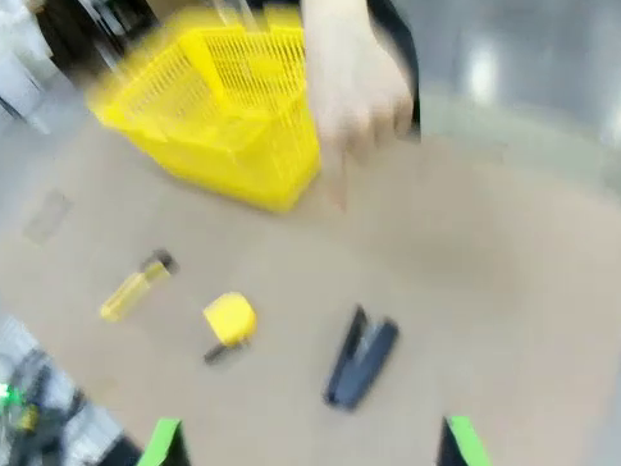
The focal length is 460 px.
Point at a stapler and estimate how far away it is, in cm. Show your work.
Location: (360, 356)
Edge pixels: (339, 354), (380, 370)
Apparent size = sqrt((380 - 339)^2 + (370 - 354)^2) = 44 px
Real size ≈ 4.9 cm
Depth = focal length * real size / apparent size = 460 * 4.9 / 44 = 51.2 cm
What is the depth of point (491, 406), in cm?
47.0
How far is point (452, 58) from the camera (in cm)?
206.5
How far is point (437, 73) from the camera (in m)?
2.038
